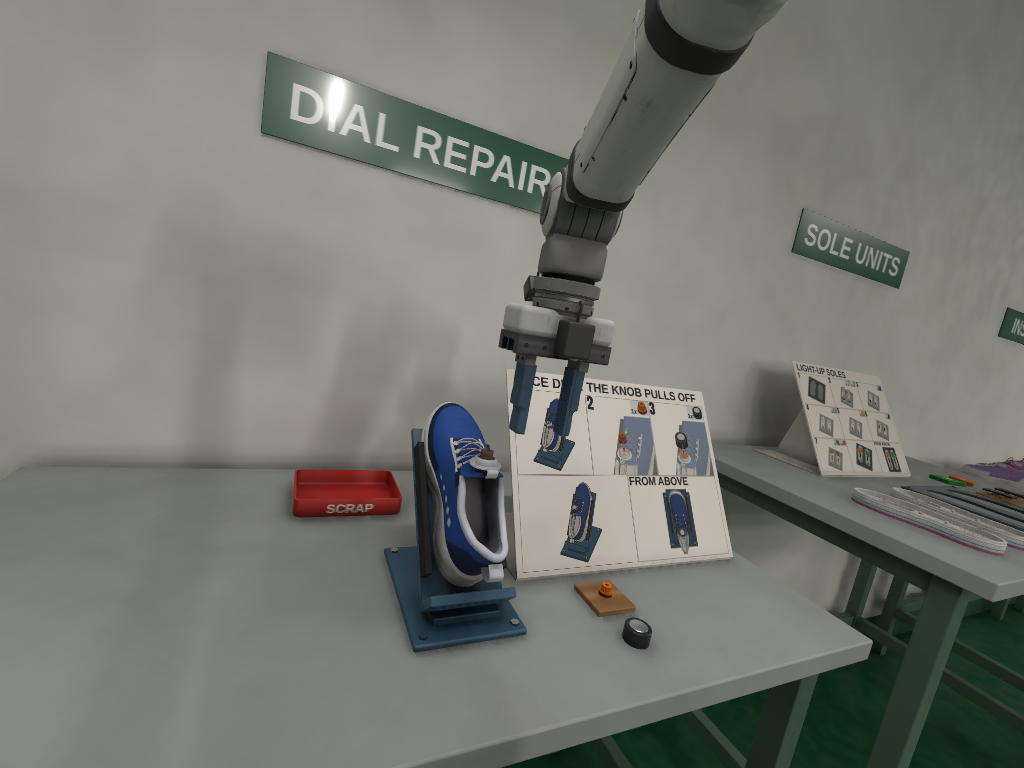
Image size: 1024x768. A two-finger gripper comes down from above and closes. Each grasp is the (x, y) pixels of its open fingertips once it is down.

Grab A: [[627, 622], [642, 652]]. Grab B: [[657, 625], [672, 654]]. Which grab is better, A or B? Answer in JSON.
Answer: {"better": "A", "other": "misses"}

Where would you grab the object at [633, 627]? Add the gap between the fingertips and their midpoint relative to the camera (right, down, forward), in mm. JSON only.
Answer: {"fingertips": [[614, 628], [659, 647]], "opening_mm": 53, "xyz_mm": [146, 298, 541]}

